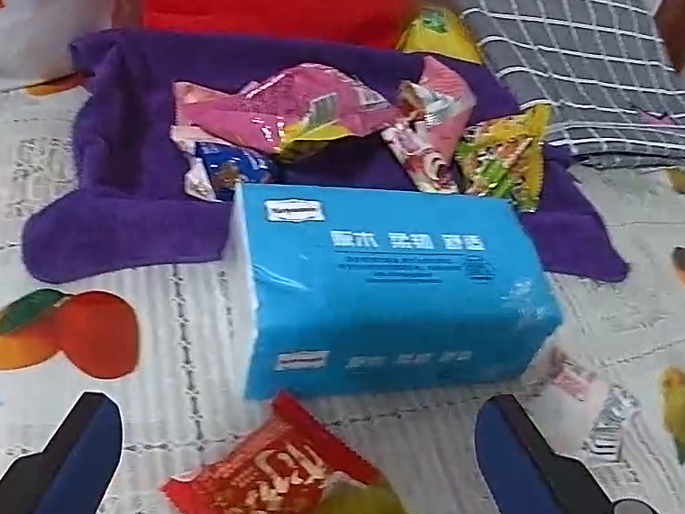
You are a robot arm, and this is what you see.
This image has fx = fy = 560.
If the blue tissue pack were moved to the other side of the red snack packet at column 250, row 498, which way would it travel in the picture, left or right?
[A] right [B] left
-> [B] left
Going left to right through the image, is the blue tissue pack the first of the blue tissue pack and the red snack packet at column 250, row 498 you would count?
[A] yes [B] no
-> [B] no
